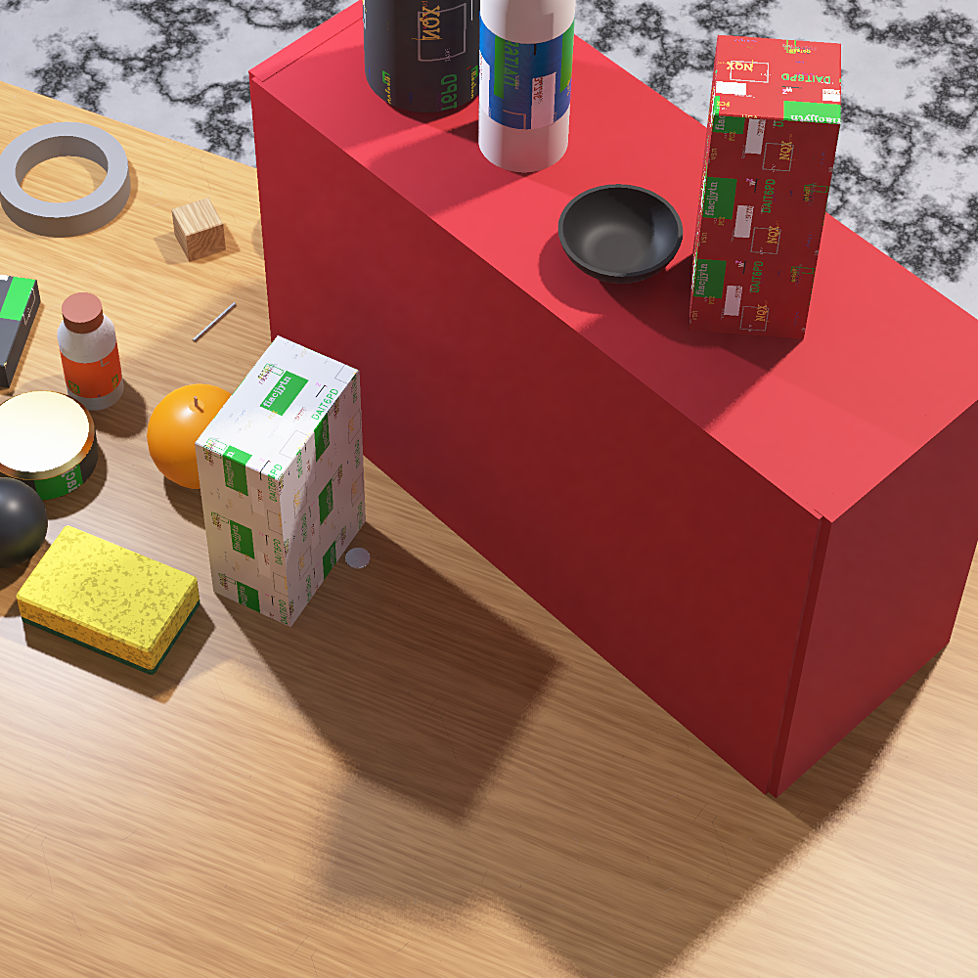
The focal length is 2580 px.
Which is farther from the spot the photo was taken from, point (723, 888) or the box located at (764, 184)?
Point (723, 888).
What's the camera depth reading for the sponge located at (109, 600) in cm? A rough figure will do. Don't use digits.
One hundred eighty-four centimetres.
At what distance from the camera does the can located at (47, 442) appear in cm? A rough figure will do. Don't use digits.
One hundred ninety-three centimetres.
